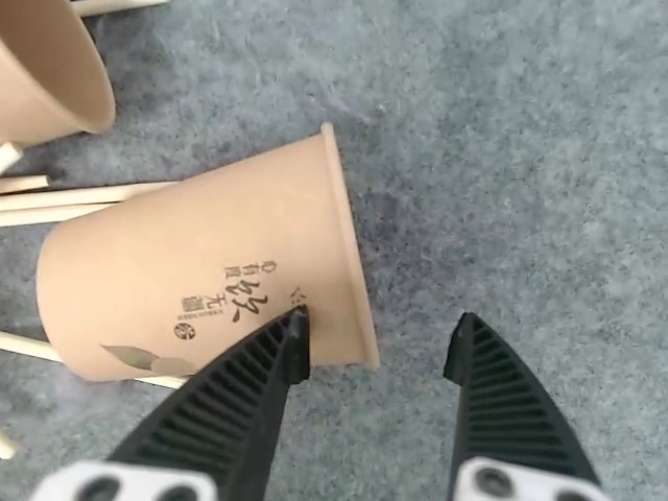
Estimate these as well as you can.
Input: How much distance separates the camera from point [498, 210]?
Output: 181mm
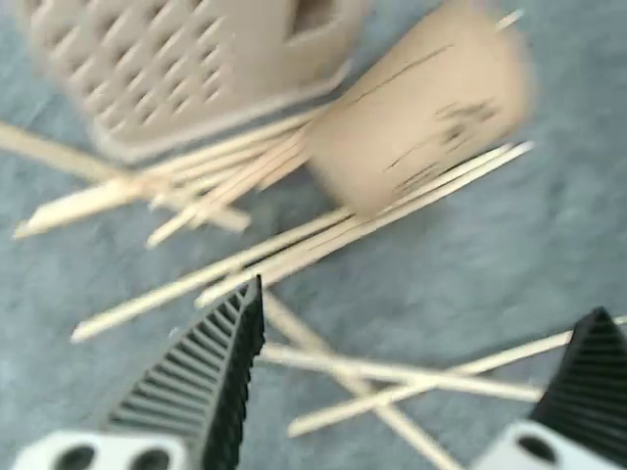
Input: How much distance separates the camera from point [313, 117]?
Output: 208mm
